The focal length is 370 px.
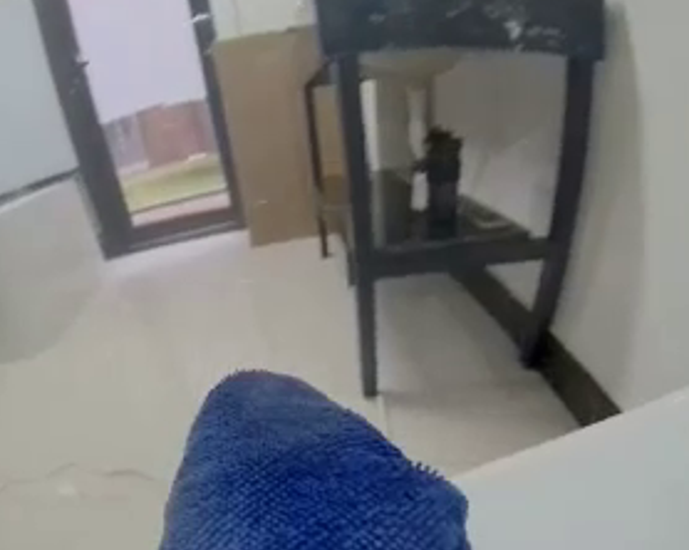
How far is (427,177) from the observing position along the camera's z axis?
89.5 cm

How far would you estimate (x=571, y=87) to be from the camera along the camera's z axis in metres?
0.714

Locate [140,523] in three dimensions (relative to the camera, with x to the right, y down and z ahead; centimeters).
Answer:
(-47.6, 57.1, 66.3)

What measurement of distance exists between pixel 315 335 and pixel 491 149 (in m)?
0.834

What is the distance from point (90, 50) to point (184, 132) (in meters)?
0.737

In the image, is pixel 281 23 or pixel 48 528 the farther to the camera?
pixel 281 23

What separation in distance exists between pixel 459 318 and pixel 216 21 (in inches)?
66.45

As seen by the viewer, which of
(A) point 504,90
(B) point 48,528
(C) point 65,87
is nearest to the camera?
(B) point 48,528

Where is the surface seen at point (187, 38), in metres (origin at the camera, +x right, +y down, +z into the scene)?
(-0.806, -1.340, 1.865)

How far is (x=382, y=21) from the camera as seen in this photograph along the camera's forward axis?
0.577 metres

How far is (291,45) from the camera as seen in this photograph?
1691mm

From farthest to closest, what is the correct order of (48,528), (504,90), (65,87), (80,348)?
1. (65,87)
2. (80,348)
3. (504,90)
4. (48,528)

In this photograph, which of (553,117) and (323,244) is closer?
(553,117)

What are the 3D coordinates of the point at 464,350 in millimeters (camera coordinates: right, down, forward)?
(379, 226, 1142)

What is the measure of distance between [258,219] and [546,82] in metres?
1.510

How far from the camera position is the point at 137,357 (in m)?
1.251

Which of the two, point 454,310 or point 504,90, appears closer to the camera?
point 504,90

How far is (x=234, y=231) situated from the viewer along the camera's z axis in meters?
2.313

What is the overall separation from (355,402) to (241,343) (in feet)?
1.677

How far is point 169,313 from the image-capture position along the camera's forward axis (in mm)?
1523

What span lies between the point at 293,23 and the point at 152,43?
32.83 inches

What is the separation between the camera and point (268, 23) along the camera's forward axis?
5.361 feet

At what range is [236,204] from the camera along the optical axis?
2.281 meters
